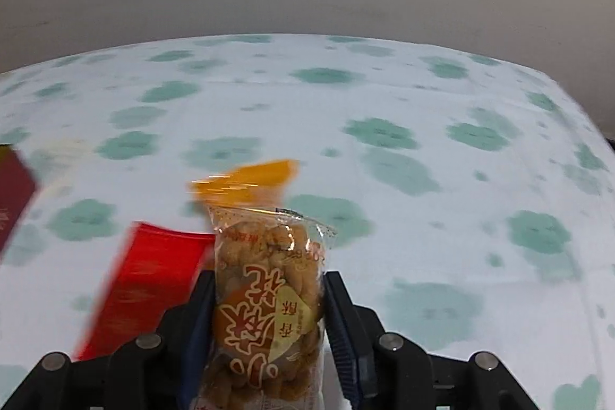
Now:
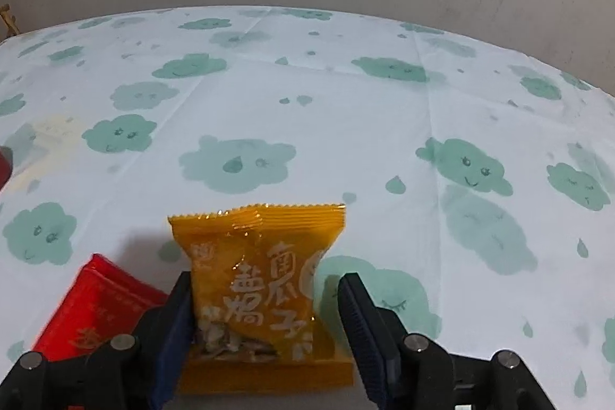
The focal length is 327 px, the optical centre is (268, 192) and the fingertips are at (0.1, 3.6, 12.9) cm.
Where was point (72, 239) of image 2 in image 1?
[113, 218]
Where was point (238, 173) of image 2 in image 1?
[226, 159]
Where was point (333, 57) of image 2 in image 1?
[277, 72]
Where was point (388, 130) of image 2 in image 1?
[321, 118]
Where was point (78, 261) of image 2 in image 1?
[124, 230]
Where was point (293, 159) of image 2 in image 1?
[262, 145]
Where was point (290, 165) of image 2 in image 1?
[261, 150]
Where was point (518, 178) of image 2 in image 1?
[423, 137]
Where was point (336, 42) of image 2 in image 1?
[279, 60]
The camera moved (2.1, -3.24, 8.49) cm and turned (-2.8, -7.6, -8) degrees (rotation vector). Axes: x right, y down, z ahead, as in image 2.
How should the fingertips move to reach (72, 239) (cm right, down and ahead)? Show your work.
Match in image 1: (113, 218)
Lens distortion: too large to triangulate
Depth ≈ 15.8 cm
Right of the camera ≈ -11.0 cm
Down from the camera ≈ 2.6 cm
Offset = (right, down, depth) − fingertips = (-11.0, 2.6, 15.8) − (0.1, 3.6, 12.9) = (-11.1, -1.0, 2.9) cm
Would the fingertips close on that exact spot? no
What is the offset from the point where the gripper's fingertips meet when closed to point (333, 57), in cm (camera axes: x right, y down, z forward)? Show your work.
Match in image 1: (277, 72)
Lens distortion: small
Without the rotation = (277, 72) rotated by (2.8, 7.6, 8) degrees = (340, 57)
Shift in x = 340 − 333 = 7 px, too small to triangulate
Depth ≈ 27.4 cm
Right of the camera ≈ 5.9 cm
Down from the camera ≈ -12.3 cm
Offset = (right, down, depth) − fingertips = (5.9, -12.3, 27.4) − (0.1, 3.6, 12.9) = (5.8, -15.9, 14.5) cm
Would the fingertips close on that exact spot? no
